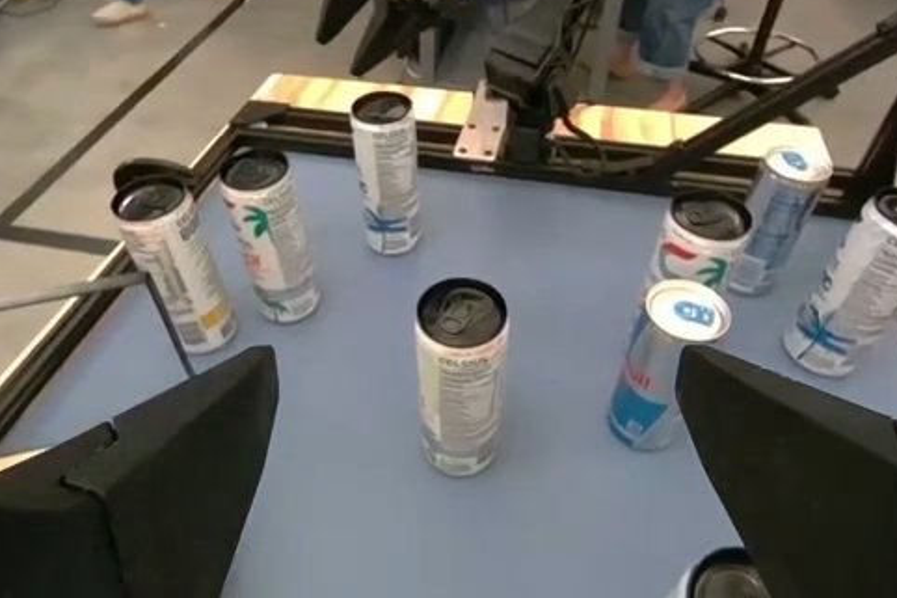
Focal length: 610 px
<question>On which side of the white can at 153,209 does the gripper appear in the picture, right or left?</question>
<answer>right</answer>
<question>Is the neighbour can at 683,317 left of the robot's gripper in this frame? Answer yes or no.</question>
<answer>No</answer>
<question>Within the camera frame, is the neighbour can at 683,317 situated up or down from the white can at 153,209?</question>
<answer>down</answer>
